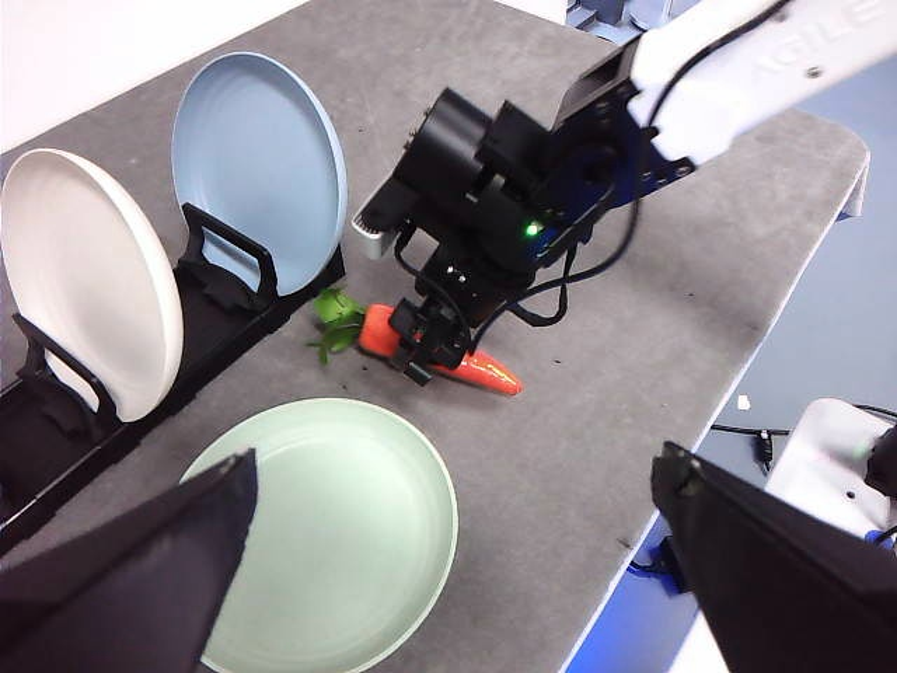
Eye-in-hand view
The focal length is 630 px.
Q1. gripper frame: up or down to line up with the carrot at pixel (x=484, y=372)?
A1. down

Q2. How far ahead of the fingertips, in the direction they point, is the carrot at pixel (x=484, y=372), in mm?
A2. 356 millimetres

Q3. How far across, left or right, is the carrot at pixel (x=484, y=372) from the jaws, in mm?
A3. 20 millimetres right

